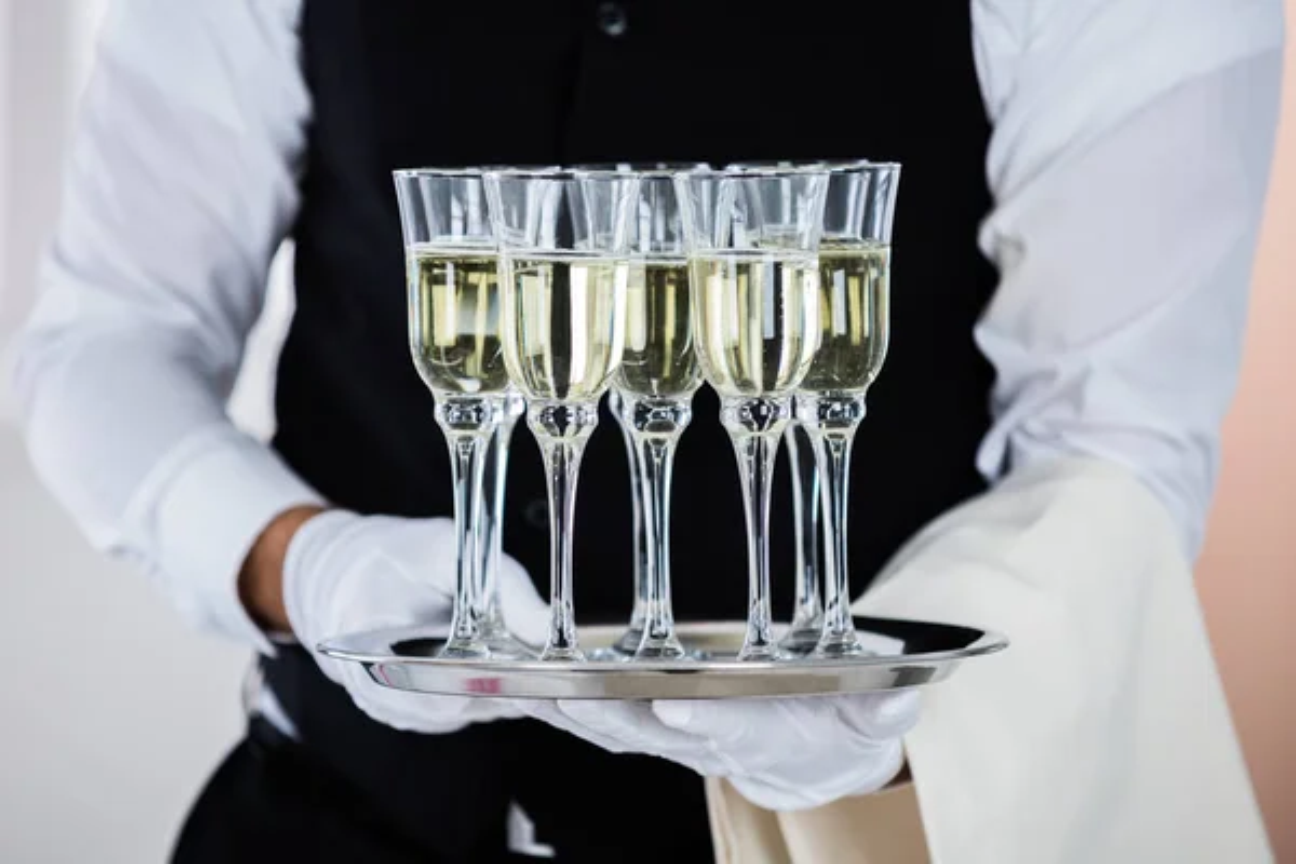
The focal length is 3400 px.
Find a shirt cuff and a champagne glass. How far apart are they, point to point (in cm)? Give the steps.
Shirt cuff: pixel (214, 523), depth ~ 175.0 cm
Champagne glass: pixel (845, 361), depth ~ 141.1 cm
Gap in the image plane ~ 31.5 cm
Depth gap = 175.0 - 141.1 = 33.9 cm
Total distance = sqrt(gap in the image plane**2 + depth gap**2) = sqrt(31.5**2 + 33.9**2) = 46.3 cm
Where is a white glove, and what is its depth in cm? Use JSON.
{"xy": [757, 739], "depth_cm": 144.6}
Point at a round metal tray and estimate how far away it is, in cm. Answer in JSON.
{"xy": [670, 677], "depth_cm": 137.2}
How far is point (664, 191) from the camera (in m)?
1.401
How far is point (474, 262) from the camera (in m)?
1.406
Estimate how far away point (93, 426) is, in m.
1.798
